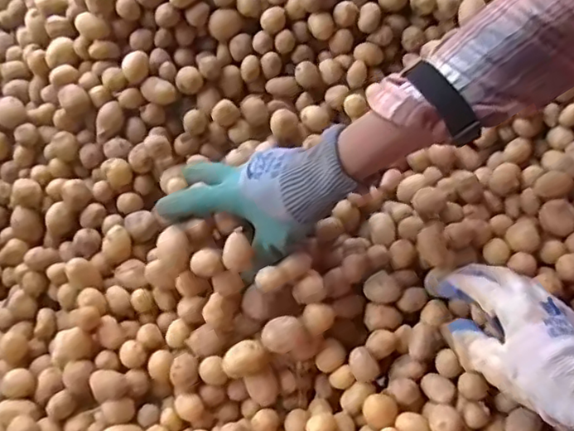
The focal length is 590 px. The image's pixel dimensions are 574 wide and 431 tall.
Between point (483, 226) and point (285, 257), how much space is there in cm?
20.1

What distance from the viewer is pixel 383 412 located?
0.507 meters

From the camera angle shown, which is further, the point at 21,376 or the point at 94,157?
the point at 94,157

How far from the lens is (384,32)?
644 mm

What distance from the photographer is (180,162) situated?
2.078 ft

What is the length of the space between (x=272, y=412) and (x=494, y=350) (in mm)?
211

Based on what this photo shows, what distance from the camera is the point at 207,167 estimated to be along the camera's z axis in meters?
0.573

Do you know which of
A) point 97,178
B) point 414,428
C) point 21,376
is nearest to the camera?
point 414,428

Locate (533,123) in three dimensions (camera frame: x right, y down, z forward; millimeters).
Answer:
(258, -96, 612)

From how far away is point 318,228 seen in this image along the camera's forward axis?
1.937 feet

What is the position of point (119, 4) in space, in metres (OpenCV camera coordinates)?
(-0.183, -0.230, 0.639)

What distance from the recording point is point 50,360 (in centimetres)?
56.6

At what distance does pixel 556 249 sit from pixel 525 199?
6.1 cm

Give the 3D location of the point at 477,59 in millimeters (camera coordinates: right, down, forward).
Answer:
(143, -117, 439)

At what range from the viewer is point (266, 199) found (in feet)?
1.655

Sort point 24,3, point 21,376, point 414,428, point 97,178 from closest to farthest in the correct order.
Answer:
point 414,428 → point 21,376 → point 97,178 → point 24,3

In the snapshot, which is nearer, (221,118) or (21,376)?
(21,376)

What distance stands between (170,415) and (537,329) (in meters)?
0.322

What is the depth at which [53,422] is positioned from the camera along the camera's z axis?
1.764 feet

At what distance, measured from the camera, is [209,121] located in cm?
63.7

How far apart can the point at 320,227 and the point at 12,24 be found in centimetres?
47.3

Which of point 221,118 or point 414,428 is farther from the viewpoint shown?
point 221,118

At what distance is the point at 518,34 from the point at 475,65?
1.38 inches
